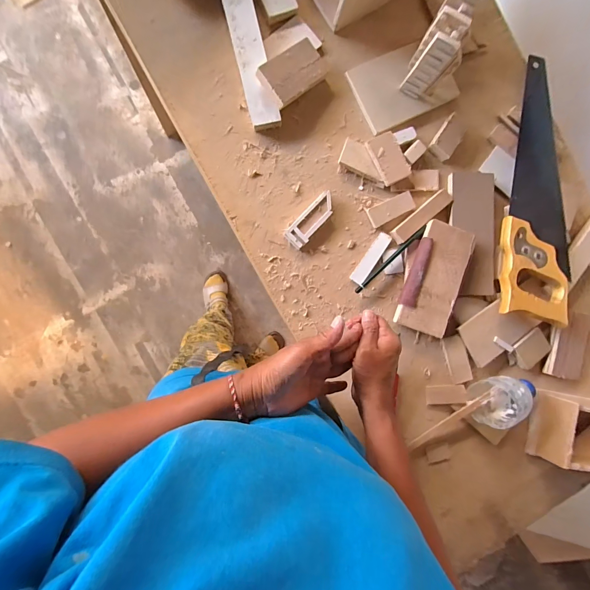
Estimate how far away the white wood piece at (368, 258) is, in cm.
45.8
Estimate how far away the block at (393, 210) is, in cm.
46.2
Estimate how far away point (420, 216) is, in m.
0.454
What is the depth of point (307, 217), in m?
0.436
